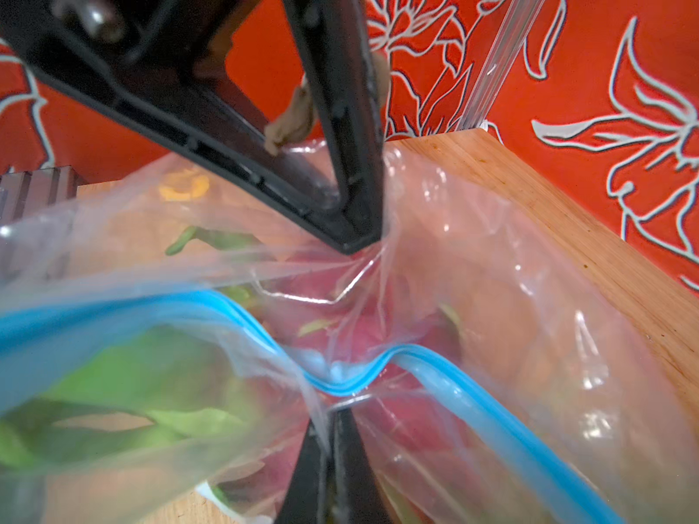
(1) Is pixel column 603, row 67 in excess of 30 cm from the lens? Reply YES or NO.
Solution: YES.
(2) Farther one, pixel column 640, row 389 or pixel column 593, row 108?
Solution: Pixel column 593, row 108 is further away.
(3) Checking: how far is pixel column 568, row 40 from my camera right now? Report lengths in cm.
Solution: Pixel column 568, row 40 sits about 50.0 cm away.
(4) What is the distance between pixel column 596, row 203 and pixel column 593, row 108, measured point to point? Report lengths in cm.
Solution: Roughly 14.5 cm in a straight line.
